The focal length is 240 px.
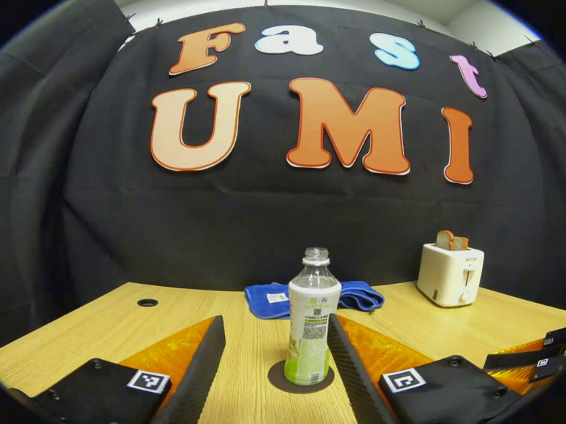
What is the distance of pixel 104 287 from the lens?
0.56 meters

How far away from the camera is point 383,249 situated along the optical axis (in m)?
0.60

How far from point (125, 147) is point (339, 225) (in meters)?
0.66

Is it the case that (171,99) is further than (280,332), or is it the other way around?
(171,99)

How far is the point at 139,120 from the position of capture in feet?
1.83

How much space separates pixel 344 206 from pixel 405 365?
0.52 meters

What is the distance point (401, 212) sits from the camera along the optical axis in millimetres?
586

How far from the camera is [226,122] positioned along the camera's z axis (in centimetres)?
55.7

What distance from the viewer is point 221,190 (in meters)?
0.56

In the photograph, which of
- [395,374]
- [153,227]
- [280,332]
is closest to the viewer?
[395,374]

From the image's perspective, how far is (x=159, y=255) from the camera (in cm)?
56.5

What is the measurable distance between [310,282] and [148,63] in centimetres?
94.7

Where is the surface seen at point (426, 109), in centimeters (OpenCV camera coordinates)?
(44.9, -36.4, 56.2)

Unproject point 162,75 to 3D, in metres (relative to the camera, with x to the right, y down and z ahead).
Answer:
(-0.399, -0.533, 0.584)

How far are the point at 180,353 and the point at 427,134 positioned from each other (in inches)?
29.93

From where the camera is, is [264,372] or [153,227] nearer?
[264,372]

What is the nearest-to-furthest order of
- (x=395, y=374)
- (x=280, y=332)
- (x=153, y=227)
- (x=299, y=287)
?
(x=395, y=374), (x=299, y=287), (x=280, y=332), (x=153, y=227)

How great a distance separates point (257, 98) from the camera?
56.3 cm

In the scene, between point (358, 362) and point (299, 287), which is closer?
point (358, 362)

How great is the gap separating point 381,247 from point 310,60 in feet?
2.21

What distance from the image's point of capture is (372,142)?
0.56 meters

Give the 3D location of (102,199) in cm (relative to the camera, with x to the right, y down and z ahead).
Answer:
(-52.8, -4.7, 53.6)

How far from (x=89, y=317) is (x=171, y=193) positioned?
0.40 meters
